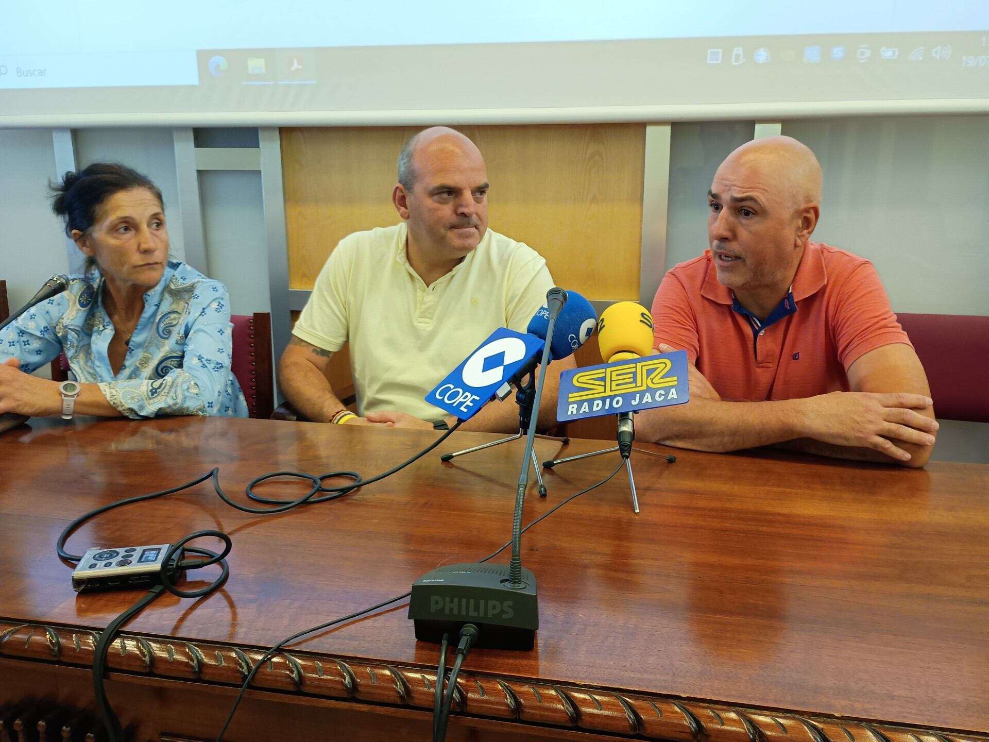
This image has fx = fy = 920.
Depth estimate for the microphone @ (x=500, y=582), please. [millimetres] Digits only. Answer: 969
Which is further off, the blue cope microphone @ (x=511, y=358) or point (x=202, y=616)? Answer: blue cope microphone @ (x=511, y=358)
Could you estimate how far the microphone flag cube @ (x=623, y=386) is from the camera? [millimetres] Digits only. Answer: 1214
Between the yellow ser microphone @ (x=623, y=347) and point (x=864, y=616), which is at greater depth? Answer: yellow ser microphone @ (x=623, y=347)
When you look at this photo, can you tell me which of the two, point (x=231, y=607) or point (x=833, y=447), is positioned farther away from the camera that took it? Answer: point (x=833, y=447)
